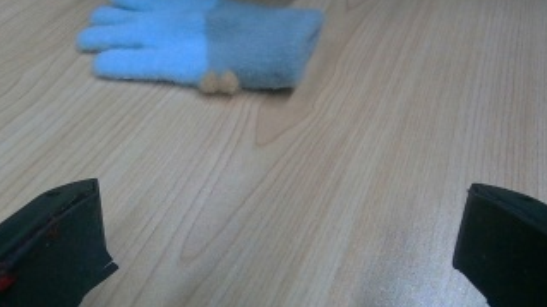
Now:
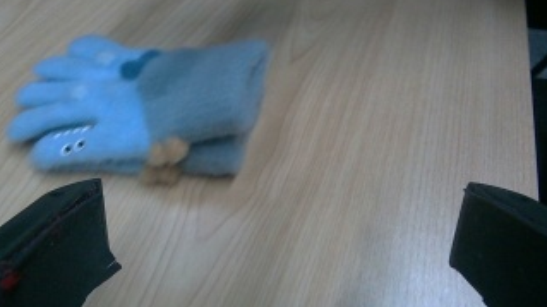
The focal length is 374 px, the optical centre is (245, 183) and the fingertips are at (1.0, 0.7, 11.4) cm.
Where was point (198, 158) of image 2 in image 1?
[257, 79]
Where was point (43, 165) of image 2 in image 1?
[105, 74]
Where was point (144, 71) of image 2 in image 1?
[214, 14]
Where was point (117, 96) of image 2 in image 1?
[183, 29]
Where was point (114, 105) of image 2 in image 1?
[179, 35]
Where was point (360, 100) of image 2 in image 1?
[415, 46]
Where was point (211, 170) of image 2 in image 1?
[271, 85]
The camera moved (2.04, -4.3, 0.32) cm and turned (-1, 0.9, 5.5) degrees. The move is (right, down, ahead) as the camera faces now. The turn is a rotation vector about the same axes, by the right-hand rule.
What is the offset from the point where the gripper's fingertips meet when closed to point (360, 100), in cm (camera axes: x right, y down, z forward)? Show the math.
Match in image 1: (415, 46)
Lens distortion: small
With the camera's turn undone = (415, 46) rotated by (1, -0.9, -5.5) degrees = (395, 24)
Disparity in y = 24 − 100 = -76 px
Pixels from centre = 24 − 183 = -159 px
Depth = (focal length × move down − pixels from centre × move ahead) ÷ disparity = (374 × (-4.3) − (-159) × 0.32) ÷ (-76) = (-1608.2 − (-50.88)) ÷ (-76) = -1557.32 ÷ (-76) = 20.5 cm
Right of the camera = (x − centre x) × depth ÷ focal length = (360 − 245) × 20.5 ÷ 374 = 6.3 cm
Down from the camera = (y − centre y) × depth ÷ focal length = (100 − 183) × 20.5 ÷ 374 = -4.5 cm
From the fingertips = (right, down, depth) − fingertips = (6.3, -4.5, 20.5) − (1.0, 0.7, 11.4) = (5.3, -5.2, 9.1) cm
Is that point where the fingertips would close? no
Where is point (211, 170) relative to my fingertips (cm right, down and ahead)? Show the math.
Match in image 1: (271, 85)
Lens distortion: small
With the camera's turn undone = (271, 85) rotated by (1, -0.9, -5.5) degrees = (255, 76)
Disparity in y = 76 − 170 = -94 px
Pixels from centre = 76 − 183 = -107 px
Depth = (focal length × move down − pixels from centre × move ahead) ÷ disparity = (374 × (-4.3) − (-107) × 0.32) ÷ (-94) = (-1608.2 − (-34.24)) ÷ (-94) = -1573.96 ÷ (-94) = 16.7 cm
Right of the camera = (x − centre x) × depth ÷ focal length = (211 − 245) × 16.7 ÷ 374 = -1.5 cm
Down from the camera = (y − centre y) × depth ÷ focal length = (170 − 183) × 16.7 ÷ 374 = -0.6 cm
From the fingertips = (right, down, depth) − fingertips = (-1.5, -0.6, 16.7) − (1.0, 0.7, 11.4) = (-2.5, -1.3, 5.3) cm
Is that point where the fingertips would close? no
